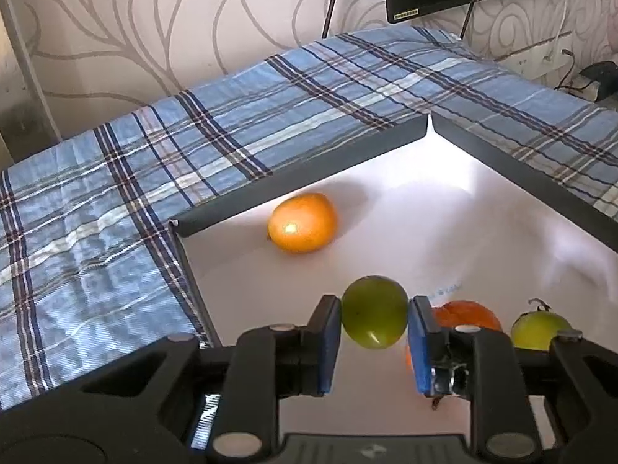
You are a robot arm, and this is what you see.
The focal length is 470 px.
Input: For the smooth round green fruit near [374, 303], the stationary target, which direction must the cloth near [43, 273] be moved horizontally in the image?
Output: Right.
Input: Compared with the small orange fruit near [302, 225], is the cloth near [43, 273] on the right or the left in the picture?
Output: Left.
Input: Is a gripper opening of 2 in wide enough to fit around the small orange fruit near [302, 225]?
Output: Yes.
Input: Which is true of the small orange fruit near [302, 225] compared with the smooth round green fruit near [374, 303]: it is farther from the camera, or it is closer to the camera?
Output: Farther.
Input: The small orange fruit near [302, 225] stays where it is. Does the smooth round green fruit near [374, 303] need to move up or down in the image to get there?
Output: Up.
